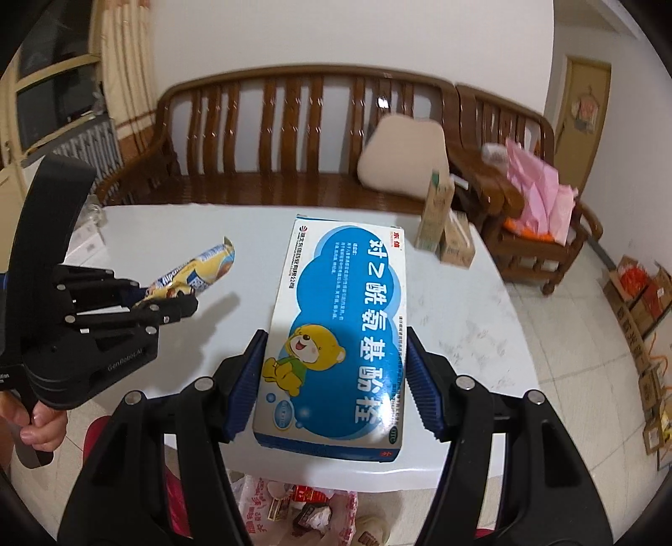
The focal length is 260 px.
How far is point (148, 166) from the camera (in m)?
1.05
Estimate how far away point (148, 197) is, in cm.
112.1
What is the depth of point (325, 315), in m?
0.11
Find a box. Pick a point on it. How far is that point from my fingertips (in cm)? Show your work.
Where the fingertips would meet: pixel (338, 340), depth ≈ 12.9 cm
Box: pixel (330, 397), depth ≈ 9.0 cm
Forward = object depth - fingertip depth = 9.0 - 12.9 = -3.9 cm
Right of the fingertips ≈ -0.3 cm
Down from the fingertips ≈ 1.2 cm
Distance = sqrt(forward^2 + right^2 + down^2) = sqrt((-3.9)^2 + (-0.3)^2 + 1.2^2) = 4.1 cm
